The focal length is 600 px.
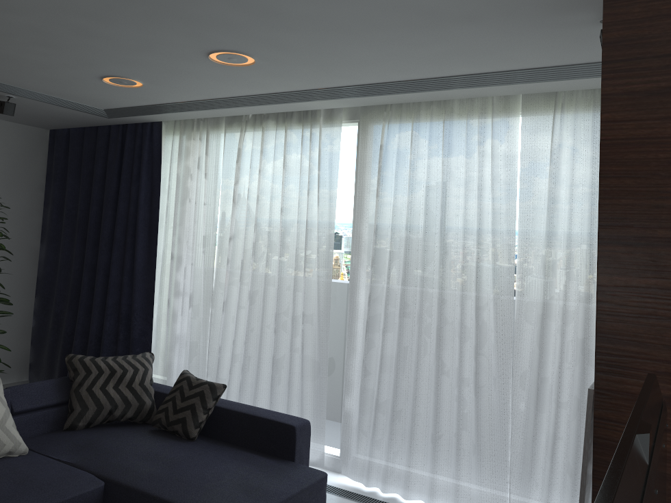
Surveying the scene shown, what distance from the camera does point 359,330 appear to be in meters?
4.20

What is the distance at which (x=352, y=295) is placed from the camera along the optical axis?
419 cm

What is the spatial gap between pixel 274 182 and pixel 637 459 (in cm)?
381

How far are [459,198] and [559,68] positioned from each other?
1087 mm

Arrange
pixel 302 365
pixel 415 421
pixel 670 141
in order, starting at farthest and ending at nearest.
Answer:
pixel 302 365
pixel 415 421
pixel 670 141

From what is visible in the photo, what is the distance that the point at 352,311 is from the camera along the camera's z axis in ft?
13.8

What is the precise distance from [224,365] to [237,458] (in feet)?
4.20

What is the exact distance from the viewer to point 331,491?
4059 mm

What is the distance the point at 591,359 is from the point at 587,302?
1.03 ft

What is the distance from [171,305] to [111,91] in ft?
6.10

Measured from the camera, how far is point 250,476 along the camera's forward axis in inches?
133

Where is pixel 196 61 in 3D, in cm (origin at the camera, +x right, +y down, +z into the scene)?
(-77, -105, 327)

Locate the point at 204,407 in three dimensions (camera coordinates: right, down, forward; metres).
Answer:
(-0.83, 0.98, 3.93)

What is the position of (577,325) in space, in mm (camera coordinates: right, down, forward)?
(1378, 417, 3509)

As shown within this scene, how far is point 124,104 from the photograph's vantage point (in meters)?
4.50

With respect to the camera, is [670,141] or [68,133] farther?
[68,133]

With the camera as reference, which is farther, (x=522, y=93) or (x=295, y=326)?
(x=295, y=326)

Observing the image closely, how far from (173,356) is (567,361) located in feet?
10.2

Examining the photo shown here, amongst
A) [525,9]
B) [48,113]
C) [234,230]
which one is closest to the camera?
[525,9]

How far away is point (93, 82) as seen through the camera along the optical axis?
3867mm

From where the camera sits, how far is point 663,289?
5.81 ft

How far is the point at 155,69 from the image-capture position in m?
3.47

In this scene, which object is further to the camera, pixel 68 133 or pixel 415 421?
pixel 68 133
